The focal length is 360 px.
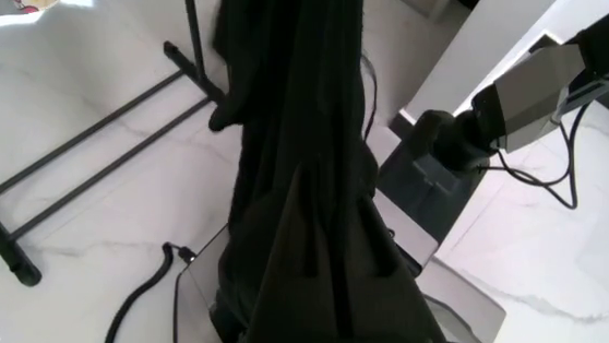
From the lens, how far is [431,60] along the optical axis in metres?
1.394

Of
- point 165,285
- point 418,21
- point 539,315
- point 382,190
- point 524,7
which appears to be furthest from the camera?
point 418,21

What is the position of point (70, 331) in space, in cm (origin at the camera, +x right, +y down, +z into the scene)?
(-56.6, 38.7, 82.9)

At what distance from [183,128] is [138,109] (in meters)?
0.159

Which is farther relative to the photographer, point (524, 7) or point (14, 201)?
point (14, 201)

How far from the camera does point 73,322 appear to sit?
837 millimetres

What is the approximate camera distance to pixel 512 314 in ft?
3.495

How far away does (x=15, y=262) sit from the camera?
2.759 ft

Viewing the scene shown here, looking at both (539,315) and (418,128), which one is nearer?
(418,128)

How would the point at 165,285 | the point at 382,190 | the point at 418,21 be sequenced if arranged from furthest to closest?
the point at 418,21, the point at 165,285, the point at 382,190

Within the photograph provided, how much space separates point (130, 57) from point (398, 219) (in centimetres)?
106.3

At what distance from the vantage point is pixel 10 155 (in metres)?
0.976

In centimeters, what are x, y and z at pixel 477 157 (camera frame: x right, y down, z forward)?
(26.8, -2.1, 56.2)

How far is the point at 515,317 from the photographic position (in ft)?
3.475

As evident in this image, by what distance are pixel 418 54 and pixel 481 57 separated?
56.9cm

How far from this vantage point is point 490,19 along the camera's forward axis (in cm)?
79.3

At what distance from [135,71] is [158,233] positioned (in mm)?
563

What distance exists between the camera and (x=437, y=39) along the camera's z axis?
1.445 metres

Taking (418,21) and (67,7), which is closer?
(67,7)

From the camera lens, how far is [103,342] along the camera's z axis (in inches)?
32.78

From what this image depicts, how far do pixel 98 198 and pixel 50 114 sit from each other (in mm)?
326

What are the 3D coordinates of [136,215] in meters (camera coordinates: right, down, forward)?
(-0.464, 0.123, 0.967)

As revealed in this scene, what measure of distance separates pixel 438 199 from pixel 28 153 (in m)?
1.090
